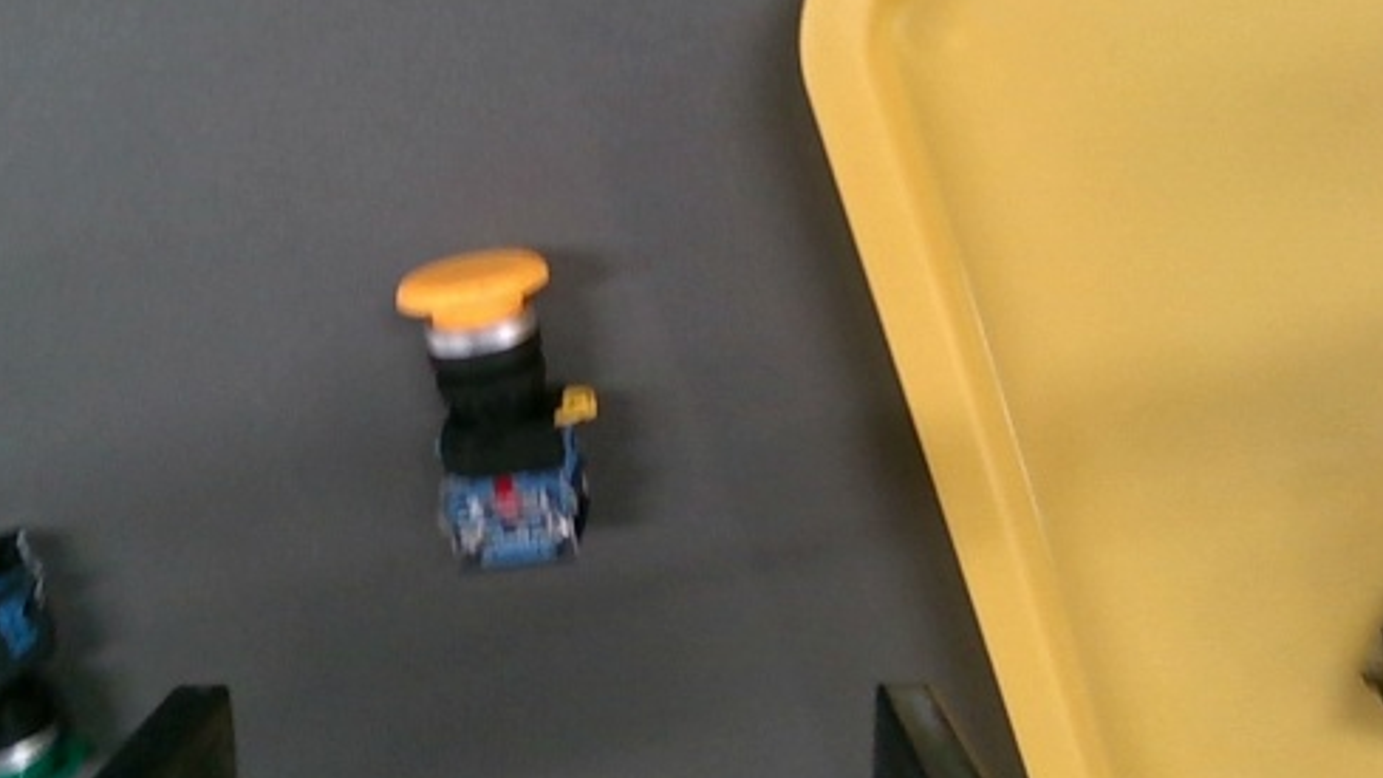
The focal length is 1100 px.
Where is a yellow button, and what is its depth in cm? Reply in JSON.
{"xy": [479, 289], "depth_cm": 26.9}
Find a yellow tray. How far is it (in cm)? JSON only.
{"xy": [1152, 57], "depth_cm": 26.4}
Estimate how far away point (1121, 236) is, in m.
0.274
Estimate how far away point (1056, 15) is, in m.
0.263
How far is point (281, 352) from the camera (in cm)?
30.9
